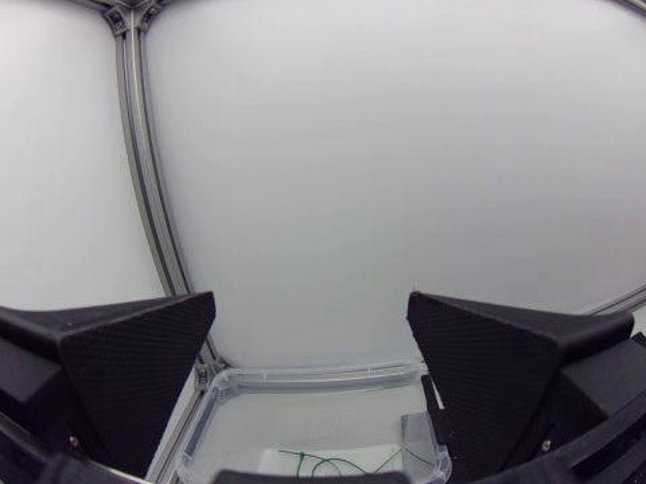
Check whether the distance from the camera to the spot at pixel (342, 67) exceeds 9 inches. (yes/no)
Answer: yes
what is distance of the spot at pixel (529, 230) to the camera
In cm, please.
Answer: I'd say 44.7 centimeters.
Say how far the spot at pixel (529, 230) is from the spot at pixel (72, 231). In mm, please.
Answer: Straight line: 699 millimeters.
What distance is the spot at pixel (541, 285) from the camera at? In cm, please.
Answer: That's 48.5 centimeters.
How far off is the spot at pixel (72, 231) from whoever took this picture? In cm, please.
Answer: It's about 29.3 centimeters away.
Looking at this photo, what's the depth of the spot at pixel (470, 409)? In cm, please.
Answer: 7.2 centimeters, roughly.
